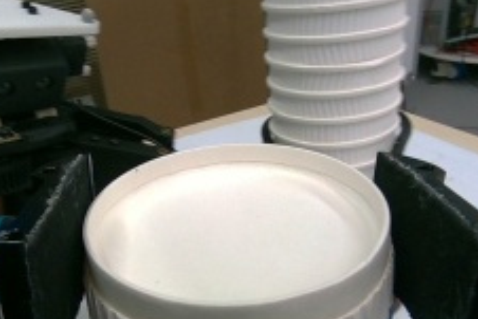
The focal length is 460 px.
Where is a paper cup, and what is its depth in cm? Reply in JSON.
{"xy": [237, 231], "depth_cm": 9.5}
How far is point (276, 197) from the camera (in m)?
0.106
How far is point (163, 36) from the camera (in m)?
1.848
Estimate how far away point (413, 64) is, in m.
2.348
